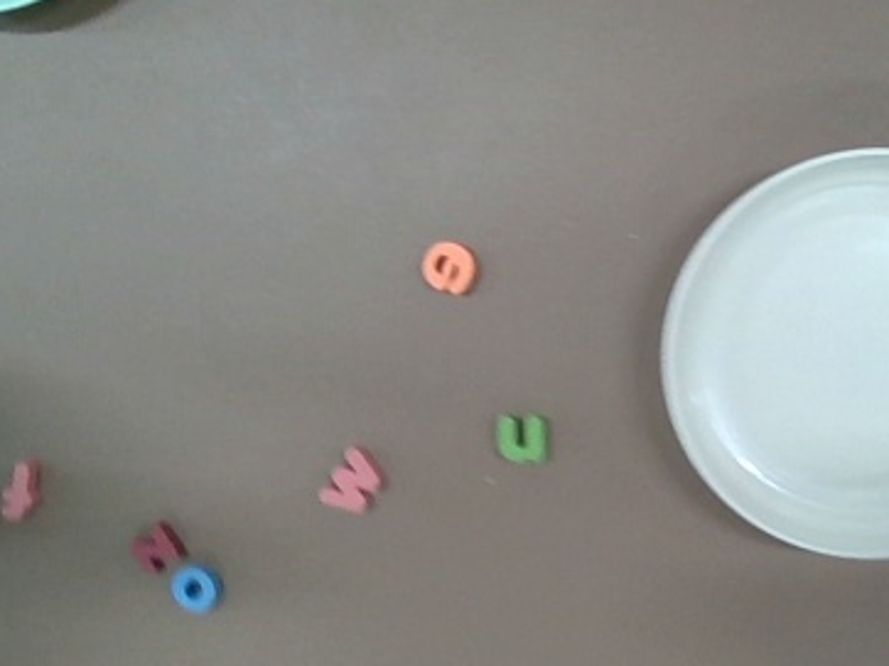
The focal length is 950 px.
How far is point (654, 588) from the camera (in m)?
0.507
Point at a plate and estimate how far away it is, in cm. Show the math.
Position in the image: (877, 340)
Endpoints: (875, 151), (875, 556)
Apparent size = 556 - 151 = 405 px
True size ~ 19.8 cm
Depth = focal length * true size / apparent size = 950 * 19.8 / 405 = 46.4 cm
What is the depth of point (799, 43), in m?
0.464
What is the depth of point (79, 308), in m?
0.520
